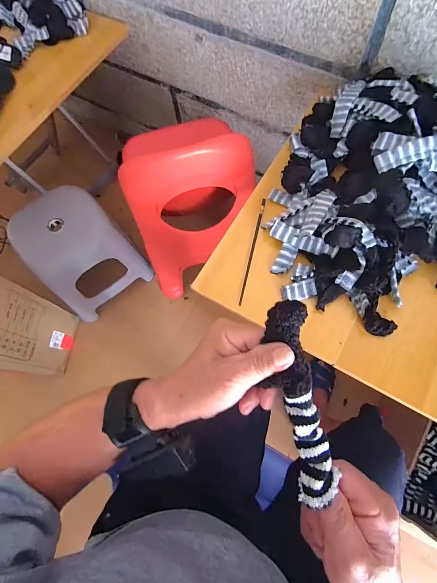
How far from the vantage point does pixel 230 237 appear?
2.067 feet

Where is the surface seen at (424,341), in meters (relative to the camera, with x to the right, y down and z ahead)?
(0.366, 0.088, 0.532)

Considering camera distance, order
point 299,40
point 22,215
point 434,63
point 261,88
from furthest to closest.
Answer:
point 22,215 → point 261,88 → point 299,40 → point 434,63

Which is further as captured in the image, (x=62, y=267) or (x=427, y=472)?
(x=62, y=267)

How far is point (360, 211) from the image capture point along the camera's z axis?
0.58 metres

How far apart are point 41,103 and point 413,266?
0.96m

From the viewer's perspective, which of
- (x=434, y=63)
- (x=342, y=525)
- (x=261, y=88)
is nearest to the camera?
(x=342, y=525)

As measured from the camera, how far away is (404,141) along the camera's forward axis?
570 mm

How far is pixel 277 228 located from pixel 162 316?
0.72 meters

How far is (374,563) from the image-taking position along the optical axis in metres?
0.22

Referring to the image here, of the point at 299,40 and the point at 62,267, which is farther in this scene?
the point at 62,267

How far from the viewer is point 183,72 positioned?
38.85 inches

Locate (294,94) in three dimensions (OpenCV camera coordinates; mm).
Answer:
(205, -527, 842)

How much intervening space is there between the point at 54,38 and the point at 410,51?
0.92 metres

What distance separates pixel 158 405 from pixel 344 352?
0.43 metres

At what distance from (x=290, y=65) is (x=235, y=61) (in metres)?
0.16

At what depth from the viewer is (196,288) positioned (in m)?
0.61

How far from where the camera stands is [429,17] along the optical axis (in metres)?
0.57

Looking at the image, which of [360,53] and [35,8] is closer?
[360,53]

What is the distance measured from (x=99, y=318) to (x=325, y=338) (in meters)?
0.89

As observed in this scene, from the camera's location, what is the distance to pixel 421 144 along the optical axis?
0.56 metres

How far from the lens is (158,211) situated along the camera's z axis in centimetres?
73.9

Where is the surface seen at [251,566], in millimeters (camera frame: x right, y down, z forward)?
(37, 300, 335)
